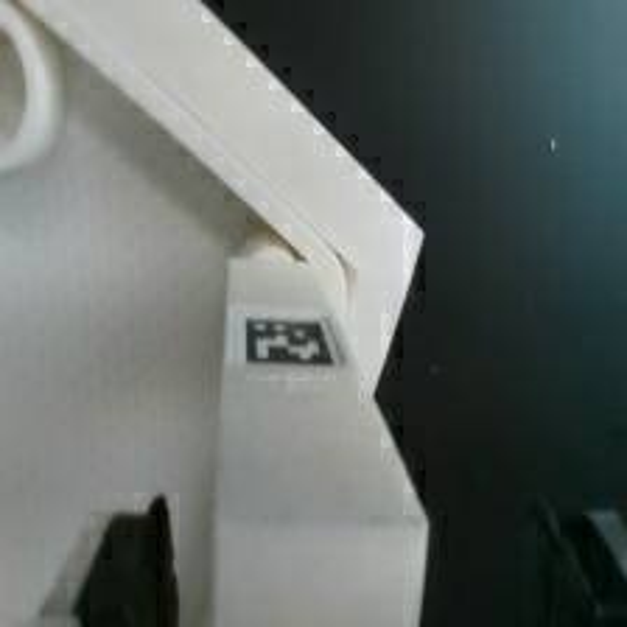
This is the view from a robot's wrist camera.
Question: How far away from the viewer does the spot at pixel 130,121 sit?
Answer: 17.2 cm

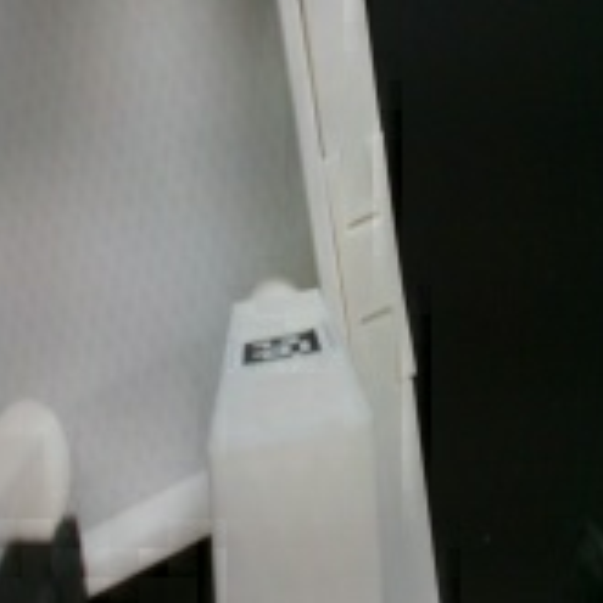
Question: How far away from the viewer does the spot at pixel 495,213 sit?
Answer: 23.7 cm

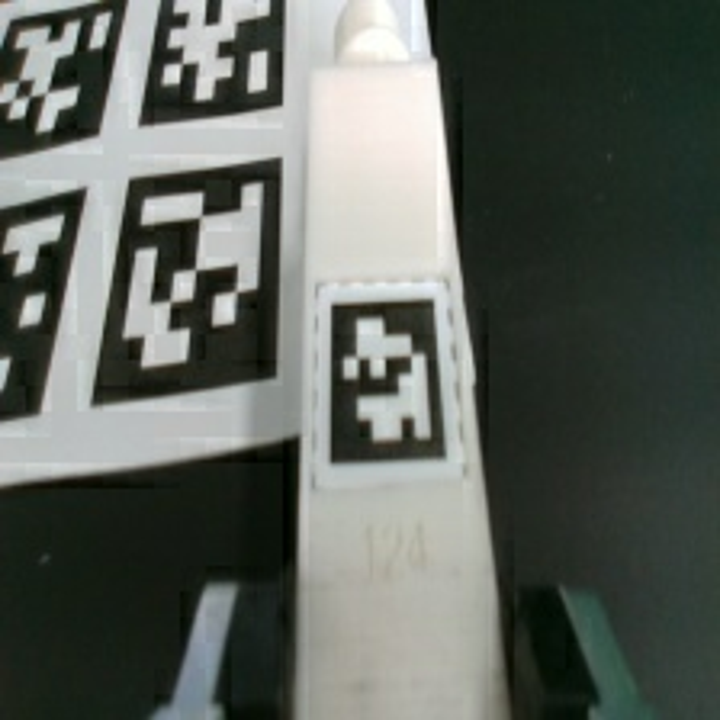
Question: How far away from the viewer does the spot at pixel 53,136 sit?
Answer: 16.8 cm

